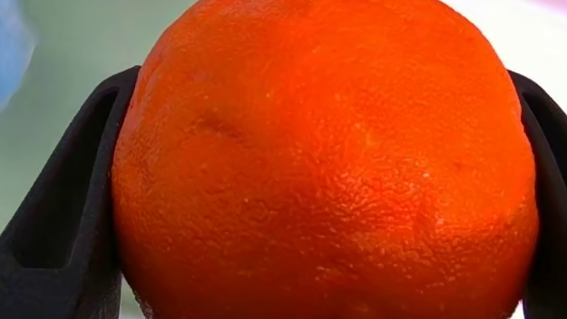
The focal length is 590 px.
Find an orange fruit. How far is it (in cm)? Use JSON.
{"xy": [324, 175], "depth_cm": 7.6}
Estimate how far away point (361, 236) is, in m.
0.075
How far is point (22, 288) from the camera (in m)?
0.076
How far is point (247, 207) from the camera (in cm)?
7.8
